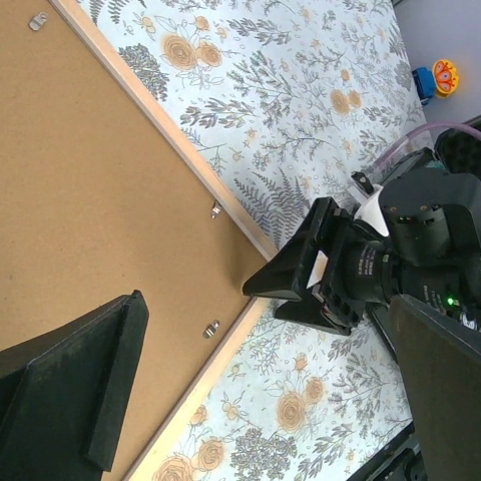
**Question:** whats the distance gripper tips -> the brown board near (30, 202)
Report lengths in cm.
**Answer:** That's about 27.9 cm.

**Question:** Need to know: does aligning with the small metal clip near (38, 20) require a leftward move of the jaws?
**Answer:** yep

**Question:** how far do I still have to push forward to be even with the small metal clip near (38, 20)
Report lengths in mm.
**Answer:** 311 mm more.

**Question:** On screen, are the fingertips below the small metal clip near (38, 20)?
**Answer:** Yep.

